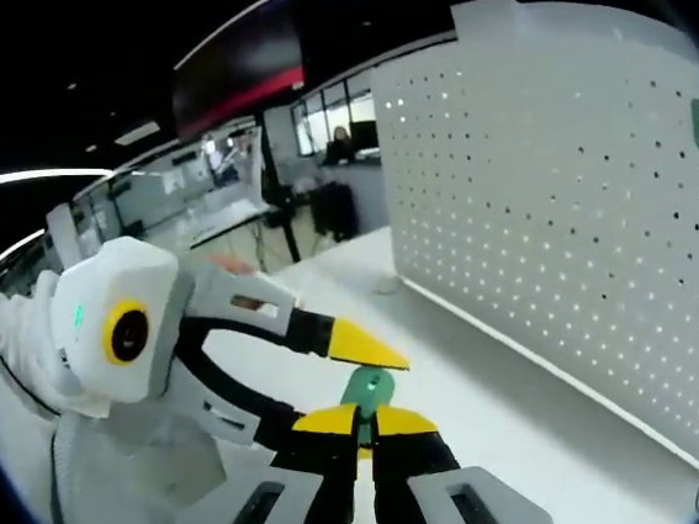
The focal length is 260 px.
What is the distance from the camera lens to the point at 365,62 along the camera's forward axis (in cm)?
350.4

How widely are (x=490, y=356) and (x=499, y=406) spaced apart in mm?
75

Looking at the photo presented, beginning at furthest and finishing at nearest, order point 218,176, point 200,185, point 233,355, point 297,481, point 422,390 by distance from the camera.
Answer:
point 200,185 > point 218,176 > point 233,355 > point 422,390 > point 297,481

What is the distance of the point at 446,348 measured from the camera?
0.317 metres

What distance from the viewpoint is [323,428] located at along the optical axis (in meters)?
0.076

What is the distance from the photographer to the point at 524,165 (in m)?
0.200

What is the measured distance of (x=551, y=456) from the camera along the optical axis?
143 mm

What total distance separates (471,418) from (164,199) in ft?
20.009

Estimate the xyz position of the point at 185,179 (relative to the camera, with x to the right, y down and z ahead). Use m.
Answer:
(-3.568, -1.855, 4.669)

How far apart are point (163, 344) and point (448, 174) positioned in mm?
323

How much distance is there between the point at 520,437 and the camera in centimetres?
17.9

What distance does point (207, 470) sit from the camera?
0.199m

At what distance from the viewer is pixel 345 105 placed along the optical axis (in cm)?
444.6

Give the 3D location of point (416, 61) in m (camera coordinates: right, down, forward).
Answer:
(0.077, -0.254, 0.247)

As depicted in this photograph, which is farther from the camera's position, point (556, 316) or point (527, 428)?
point (556, 316)

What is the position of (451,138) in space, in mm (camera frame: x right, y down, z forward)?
(116, -147, 265)

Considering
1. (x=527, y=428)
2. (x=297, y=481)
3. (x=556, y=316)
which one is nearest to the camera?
(x=297, y=481)

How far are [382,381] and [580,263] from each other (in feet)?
0.719

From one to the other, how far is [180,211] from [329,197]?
394.7 centimetres

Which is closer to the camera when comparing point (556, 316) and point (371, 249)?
point (556, 316)

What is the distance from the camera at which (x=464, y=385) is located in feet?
0.852

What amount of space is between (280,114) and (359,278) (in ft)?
18.291

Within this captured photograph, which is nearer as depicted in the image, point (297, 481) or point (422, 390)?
point (297, 481)
